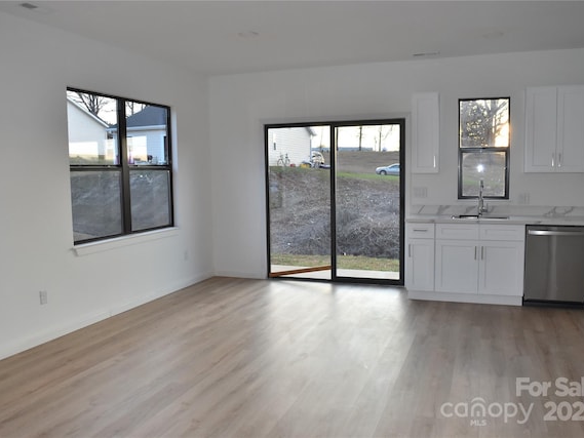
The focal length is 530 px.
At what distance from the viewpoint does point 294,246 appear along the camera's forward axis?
6.90m

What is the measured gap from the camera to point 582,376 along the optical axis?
3568 mm

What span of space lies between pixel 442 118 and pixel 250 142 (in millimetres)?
2417

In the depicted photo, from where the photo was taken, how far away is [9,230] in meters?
4.17

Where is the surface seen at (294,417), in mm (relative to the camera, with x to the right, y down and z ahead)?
(12, 1137, 3029)

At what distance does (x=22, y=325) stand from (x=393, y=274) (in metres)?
4.02

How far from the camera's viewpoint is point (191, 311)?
5398 millimetres

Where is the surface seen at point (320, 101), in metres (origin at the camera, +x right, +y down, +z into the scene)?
(0.35, -1.45, 6.51)

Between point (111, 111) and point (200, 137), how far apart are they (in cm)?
166

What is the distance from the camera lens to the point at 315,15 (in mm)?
4265

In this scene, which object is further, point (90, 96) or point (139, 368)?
point (90, 96)

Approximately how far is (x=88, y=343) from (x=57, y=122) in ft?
6.28

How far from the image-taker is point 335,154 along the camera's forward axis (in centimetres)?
656

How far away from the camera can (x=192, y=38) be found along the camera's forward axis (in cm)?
498

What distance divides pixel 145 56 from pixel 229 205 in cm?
221

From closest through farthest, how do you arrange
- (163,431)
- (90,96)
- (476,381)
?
(163,431), (476,381), (90,96)

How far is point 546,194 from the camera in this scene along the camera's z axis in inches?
229

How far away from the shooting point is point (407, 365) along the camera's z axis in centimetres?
381

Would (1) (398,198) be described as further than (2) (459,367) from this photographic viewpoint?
Yes

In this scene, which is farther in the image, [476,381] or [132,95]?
[132,95]

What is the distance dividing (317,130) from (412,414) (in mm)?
4244

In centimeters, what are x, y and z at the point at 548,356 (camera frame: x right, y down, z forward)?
(193, 104, 399)

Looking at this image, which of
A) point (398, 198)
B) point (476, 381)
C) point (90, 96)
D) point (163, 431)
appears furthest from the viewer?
point (398, 198)
